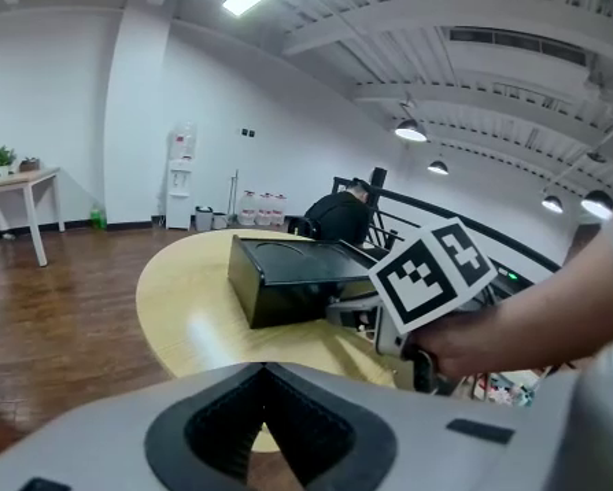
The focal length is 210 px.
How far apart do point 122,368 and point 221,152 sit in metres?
2.696

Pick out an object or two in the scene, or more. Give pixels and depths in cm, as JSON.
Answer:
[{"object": "box", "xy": [292, 281], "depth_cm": 25.7}]

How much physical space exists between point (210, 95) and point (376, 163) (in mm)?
4072

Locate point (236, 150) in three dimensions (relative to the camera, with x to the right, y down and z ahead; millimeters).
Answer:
(-936, -1366, 2681)

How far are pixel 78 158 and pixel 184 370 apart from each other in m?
2.832

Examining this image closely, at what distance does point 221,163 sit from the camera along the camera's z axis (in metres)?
2.601

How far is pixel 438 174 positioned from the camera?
5.215 m

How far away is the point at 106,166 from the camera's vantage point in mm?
1508

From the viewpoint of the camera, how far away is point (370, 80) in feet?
10.721

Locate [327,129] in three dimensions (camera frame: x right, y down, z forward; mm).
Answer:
(431, -2106, 3609)

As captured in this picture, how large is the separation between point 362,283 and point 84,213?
9.748 ft

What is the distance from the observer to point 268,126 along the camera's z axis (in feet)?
9.430

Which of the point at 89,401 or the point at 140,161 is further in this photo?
the point at 140,161

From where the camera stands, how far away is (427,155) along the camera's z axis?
531.7 cm

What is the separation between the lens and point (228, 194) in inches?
111.41

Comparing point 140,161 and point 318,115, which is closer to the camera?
point 140,161

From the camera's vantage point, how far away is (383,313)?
0.181m

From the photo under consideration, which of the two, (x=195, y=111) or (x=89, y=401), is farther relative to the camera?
(x=195, y=111)
